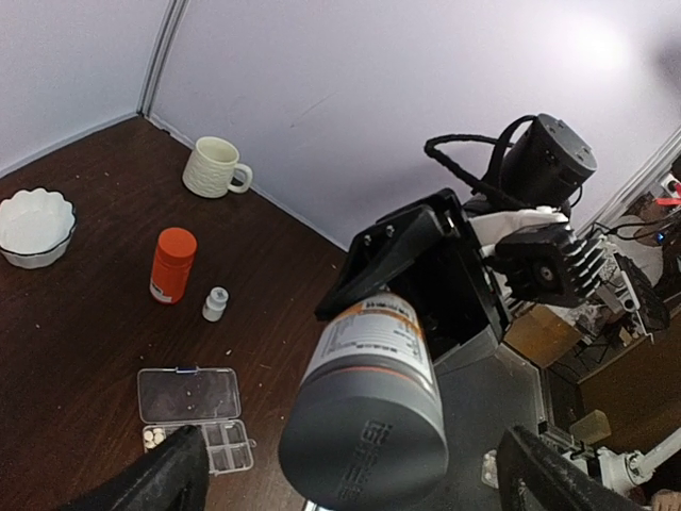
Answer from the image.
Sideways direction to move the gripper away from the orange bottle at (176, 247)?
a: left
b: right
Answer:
b
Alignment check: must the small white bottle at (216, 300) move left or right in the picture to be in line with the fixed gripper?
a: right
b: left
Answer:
a
